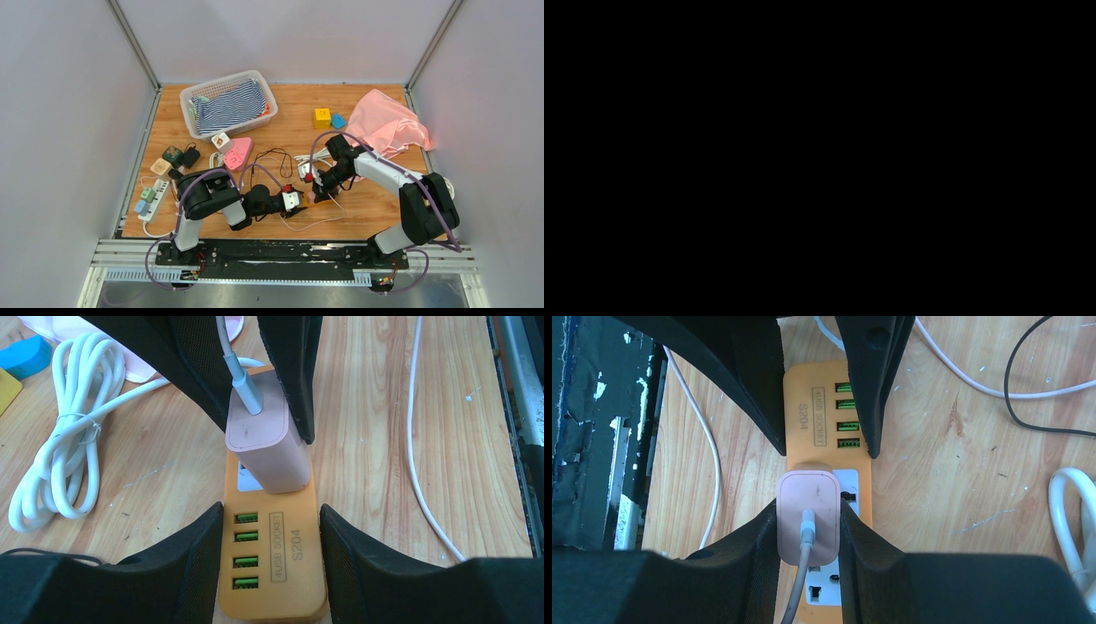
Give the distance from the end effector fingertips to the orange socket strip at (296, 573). 0.04 m
